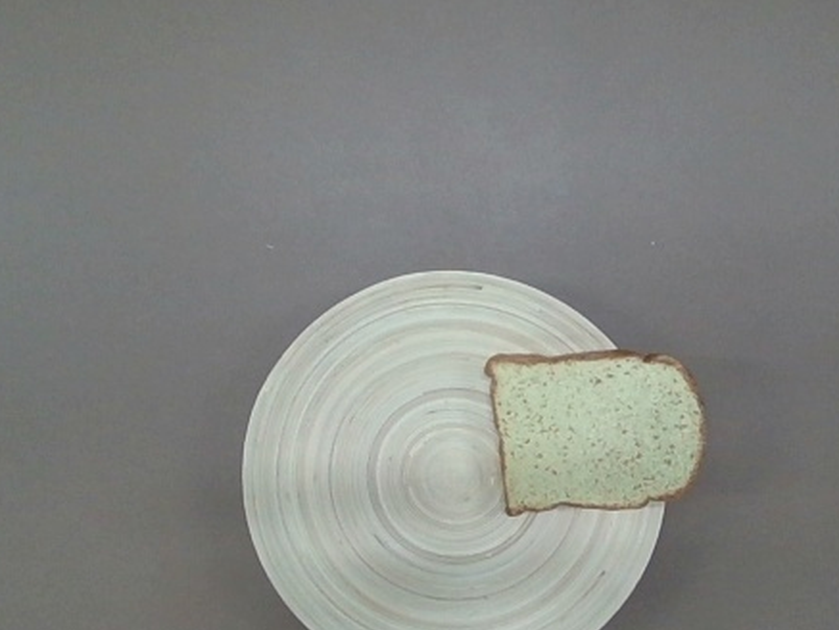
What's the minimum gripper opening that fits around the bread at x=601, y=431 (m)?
About 0.14 m.
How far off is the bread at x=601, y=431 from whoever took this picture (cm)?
It's roughly 50 cm from the lens.
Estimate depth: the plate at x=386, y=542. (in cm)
55 cm.
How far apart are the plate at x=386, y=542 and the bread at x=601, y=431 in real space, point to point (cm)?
Best guess: 18 cm.
